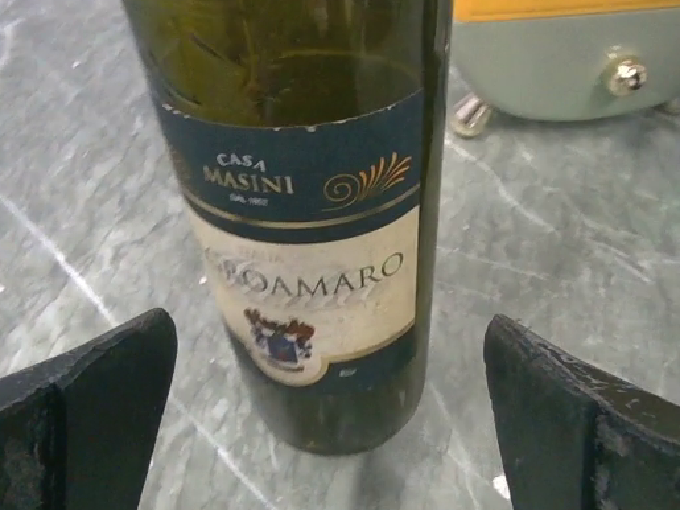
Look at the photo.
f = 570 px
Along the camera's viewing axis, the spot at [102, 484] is 10.7 cm out.
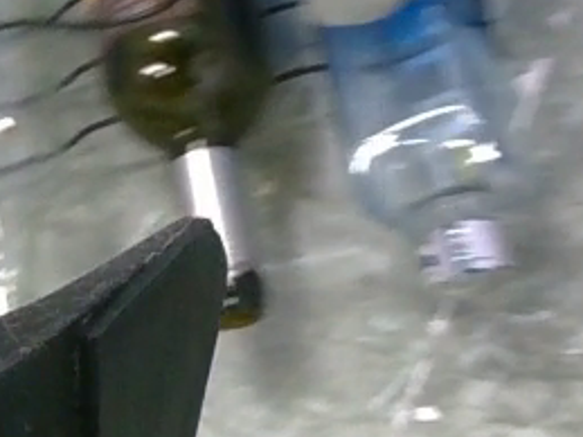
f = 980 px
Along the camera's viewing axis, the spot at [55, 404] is 9.9 cm out.
